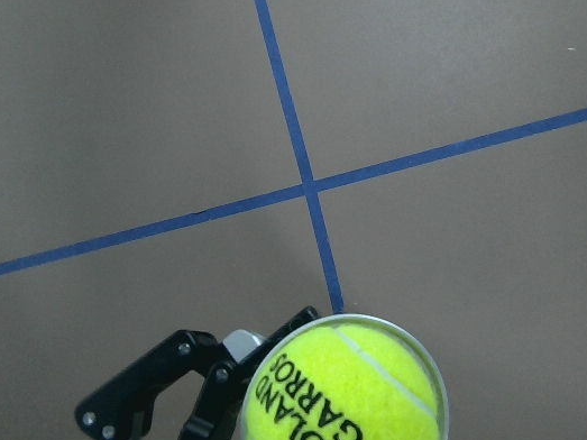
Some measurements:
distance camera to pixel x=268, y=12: 457 millimetres
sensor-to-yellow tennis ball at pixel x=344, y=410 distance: 148 millimetres
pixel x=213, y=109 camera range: 452 millimetres
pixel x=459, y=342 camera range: 396 millimetres
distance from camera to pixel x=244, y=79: 452 millimetres
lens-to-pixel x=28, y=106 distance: 478 millimetres
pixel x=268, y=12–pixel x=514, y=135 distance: 234 millimetres
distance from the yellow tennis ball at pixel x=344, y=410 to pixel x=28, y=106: 445 millimetres
